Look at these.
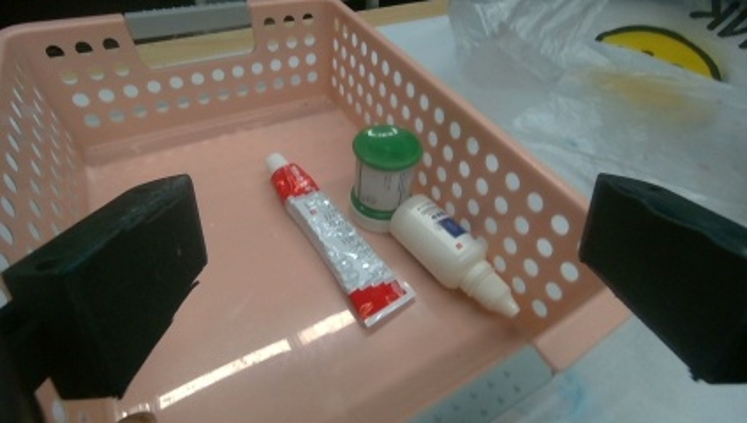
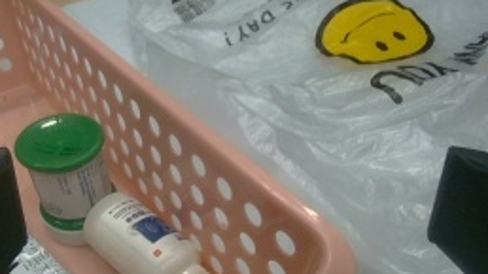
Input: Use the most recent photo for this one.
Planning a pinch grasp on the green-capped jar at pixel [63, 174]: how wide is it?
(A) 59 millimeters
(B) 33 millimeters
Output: B
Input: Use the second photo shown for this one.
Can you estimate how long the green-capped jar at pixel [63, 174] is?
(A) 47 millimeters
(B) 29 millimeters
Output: A
